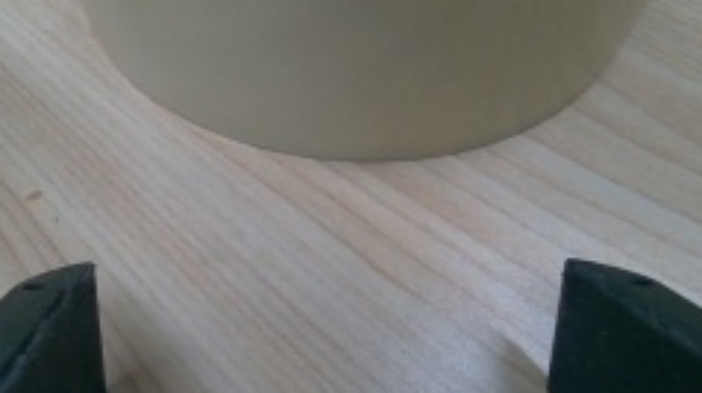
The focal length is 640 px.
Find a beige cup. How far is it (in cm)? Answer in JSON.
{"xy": [353, 30], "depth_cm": 10.0}
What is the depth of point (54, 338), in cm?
7.3
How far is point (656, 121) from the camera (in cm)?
13.2
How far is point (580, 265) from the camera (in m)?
0.086
